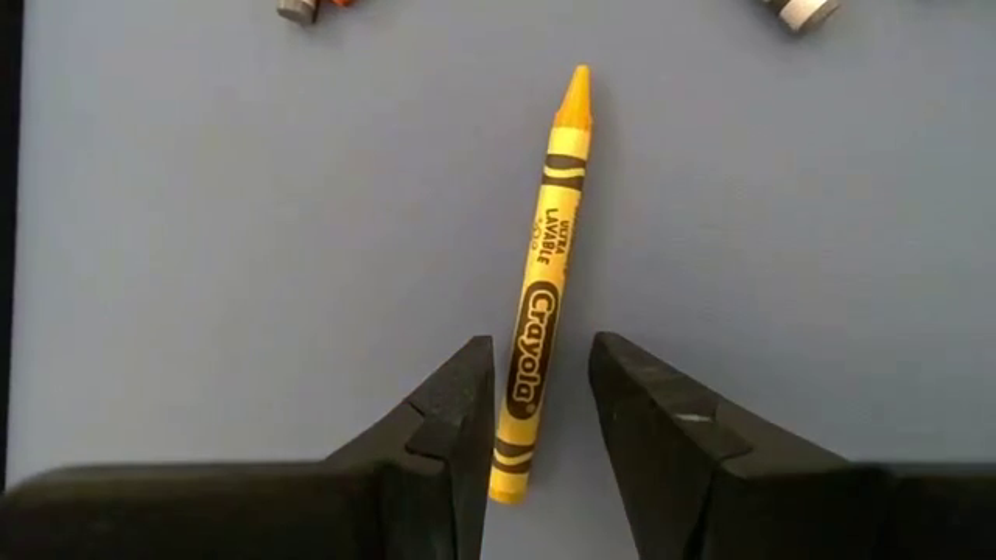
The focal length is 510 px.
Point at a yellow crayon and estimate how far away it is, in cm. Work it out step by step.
Position in the image: (540, 297)
Endpoints: (504, 503), (583, 65)
Size in the image = sqrt((583 - 504)**2 + (503 - 65)**2) = 445 px
True size ~ 9.2 cm
Depth = focal length * true size / size in the image = 510 * 9.2 / 445 = 10.5 cm
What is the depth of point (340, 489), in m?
0.035
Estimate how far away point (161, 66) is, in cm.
13.0
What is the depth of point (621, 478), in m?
0.089
